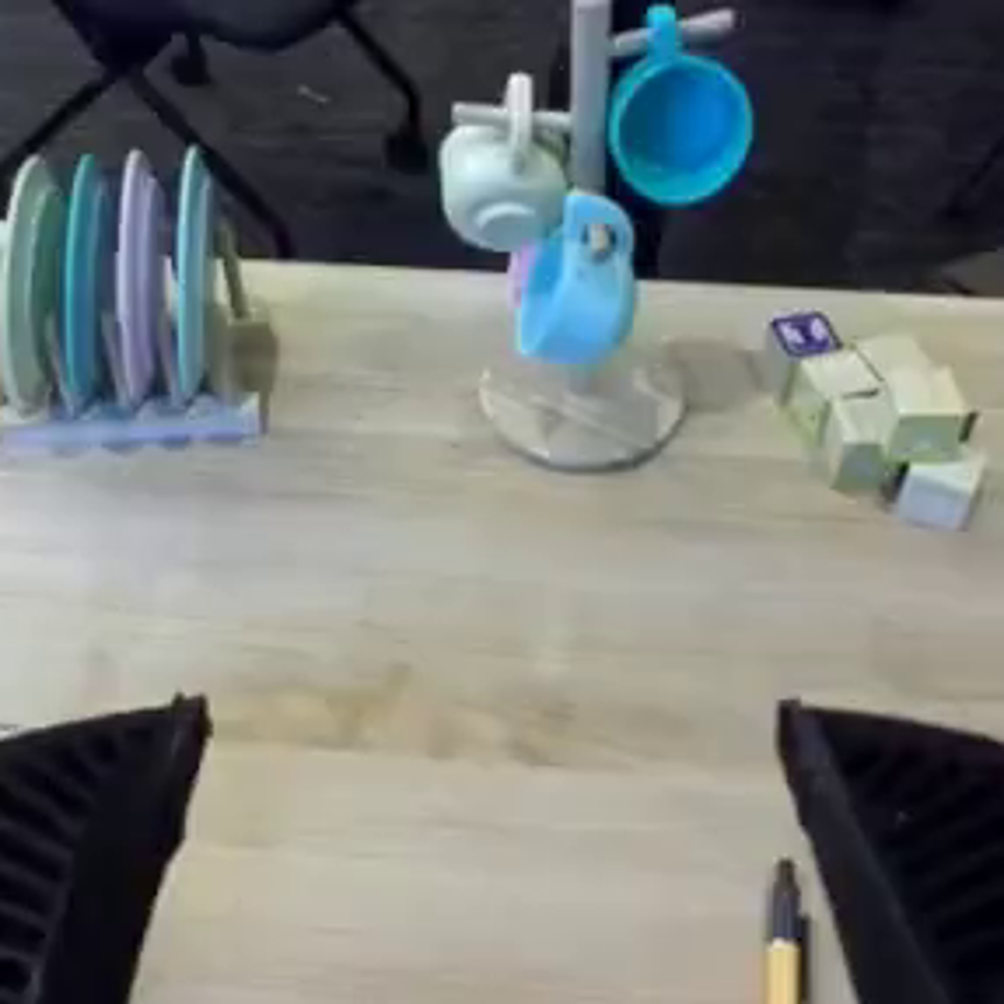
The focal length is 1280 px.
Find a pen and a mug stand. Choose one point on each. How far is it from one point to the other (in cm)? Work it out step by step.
Pen: pixel (788, 925), depth ≈ 46.0 cm
Mug stand: pixel (578, 418), depth ≈ 62.7 cm
Difference across the image ≈ 21.7 cm
Depth difference = 62.7 − 46.0 = 16.7 cm
Distance = √(difference across the image² + depth difference²) = √(21.7² + 16.7²) = 27.4 cm
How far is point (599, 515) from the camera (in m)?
0.598
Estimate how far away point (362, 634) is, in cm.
55.6
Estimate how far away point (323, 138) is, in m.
2.354
